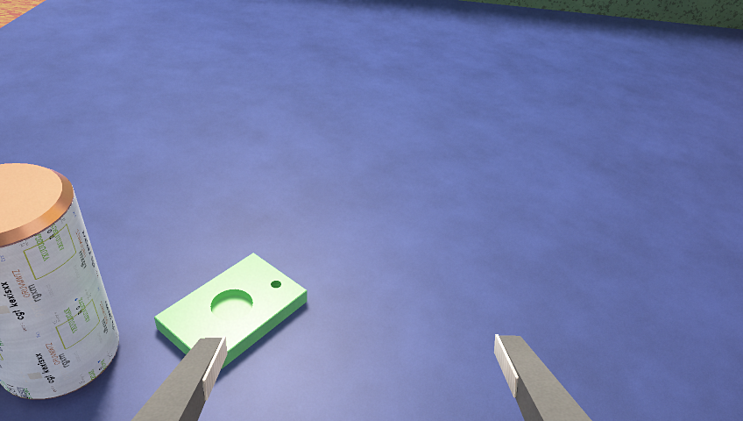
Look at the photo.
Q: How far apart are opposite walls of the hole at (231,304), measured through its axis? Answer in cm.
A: 3
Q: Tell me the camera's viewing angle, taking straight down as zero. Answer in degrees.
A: 52
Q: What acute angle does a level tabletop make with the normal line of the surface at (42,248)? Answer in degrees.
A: 0
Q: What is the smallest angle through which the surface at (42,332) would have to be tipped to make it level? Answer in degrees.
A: 90
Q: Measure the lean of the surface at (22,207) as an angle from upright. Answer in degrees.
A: 90
